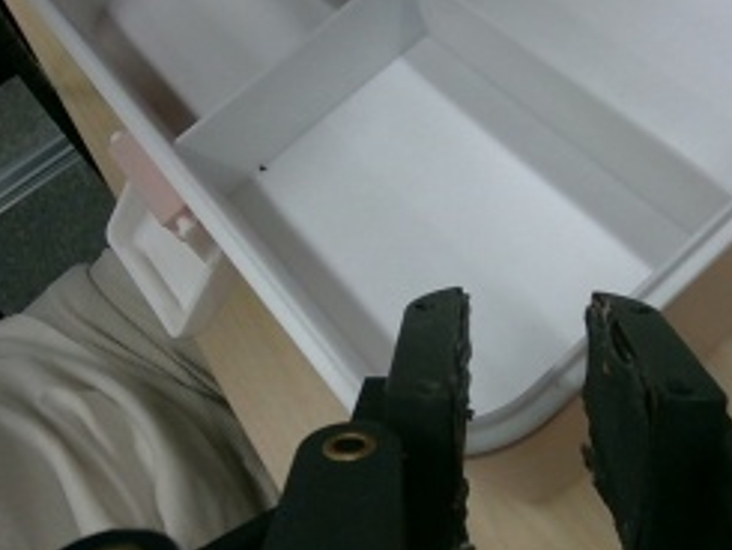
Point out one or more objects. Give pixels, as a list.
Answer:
- white inner tray [676,37]

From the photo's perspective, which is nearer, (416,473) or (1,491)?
(416,473)

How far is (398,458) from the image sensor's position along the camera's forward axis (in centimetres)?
6.7

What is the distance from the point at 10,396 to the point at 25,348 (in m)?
0.05

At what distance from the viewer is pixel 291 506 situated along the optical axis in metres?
0.06

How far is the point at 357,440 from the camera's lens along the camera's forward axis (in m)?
0.07

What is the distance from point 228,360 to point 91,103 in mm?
180

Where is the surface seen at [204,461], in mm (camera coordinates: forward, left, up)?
(314, 74, -87)

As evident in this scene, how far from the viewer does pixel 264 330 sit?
11.29 inches

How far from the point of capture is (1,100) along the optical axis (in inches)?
55.24

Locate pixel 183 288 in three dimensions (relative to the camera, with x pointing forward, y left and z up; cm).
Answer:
(28.9, 7.5, -0.6)

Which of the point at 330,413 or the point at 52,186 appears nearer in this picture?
the point at 330,413

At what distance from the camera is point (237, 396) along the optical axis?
277 millimetres

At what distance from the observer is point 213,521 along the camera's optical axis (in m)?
0.29

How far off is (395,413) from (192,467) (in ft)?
0.83

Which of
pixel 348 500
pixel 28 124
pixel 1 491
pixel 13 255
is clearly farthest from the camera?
pixel 28 124

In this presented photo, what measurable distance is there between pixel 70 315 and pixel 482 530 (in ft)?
0.93

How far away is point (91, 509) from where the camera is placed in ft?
0.93
